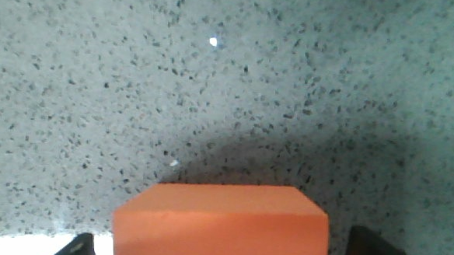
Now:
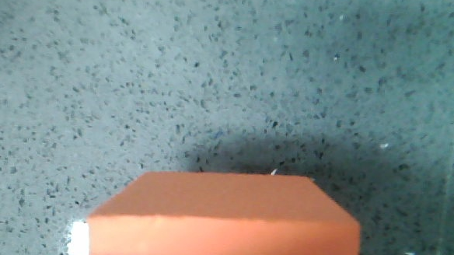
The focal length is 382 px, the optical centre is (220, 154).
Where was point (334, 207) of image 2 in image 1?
moved
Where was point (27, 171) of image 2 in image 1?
out of view
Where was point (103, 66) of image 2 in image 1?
out of view
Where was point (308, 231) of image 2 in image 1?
moved
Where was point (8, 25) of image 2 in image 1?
out of view
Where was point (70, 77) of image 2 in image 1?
out of view
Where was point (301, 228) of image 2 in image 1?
moved
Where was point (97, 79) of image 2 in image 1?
out of view
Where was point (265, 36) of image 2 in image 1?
out of view
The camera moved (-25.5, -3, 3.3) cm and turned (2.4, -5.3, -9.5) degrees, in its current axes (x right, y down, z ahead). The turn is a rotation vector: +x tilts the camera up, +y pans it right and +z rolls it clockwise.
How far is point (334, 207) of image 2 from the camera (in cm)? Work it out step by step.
In image 1: it moved, so can't triangulate
Depth: about 9.3 cm
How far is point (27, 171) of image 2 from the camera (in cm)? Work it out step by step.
In image 1: out of view, so can't triangulate
Depth: about 17.3 cm
